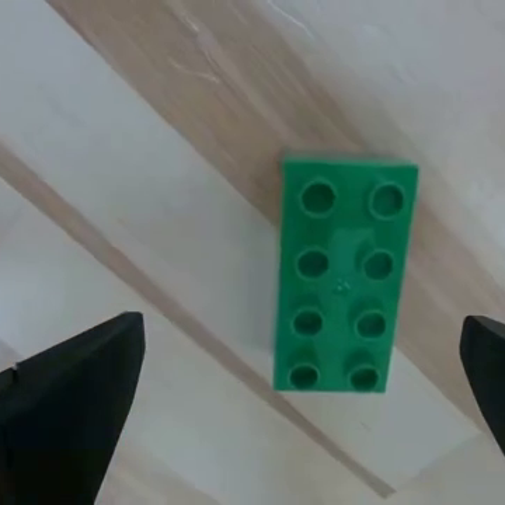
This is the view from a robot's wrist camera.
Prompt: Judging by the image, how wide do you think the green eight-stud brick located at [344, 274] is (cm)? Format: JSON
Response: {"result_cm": 3.1}

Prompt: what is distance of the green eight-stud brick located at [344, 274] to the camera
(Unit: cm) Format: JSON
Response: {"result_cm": 11.3}

